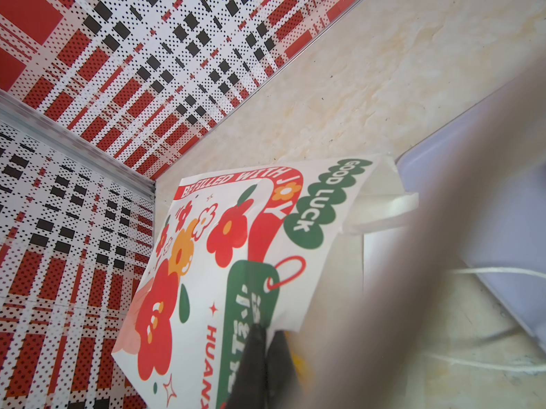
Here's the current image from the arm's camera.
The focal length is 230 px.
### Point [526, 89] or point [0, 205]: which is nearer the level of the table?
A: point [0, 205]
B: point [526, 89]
B: point [526, 89]

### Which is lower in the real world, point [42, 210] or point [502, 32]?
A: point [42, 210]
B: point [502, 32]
B: point [502, 32]

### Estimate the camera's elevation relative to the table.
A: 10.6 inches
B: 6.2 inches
A: 10.6 inches

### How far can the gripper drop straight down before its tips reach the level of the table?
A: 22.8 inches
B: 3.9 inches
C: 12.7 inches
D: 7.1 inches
D: 7.1 inches

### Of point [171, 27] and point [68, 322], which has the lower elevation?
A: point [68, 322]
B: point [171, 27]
A: point [68, 322]

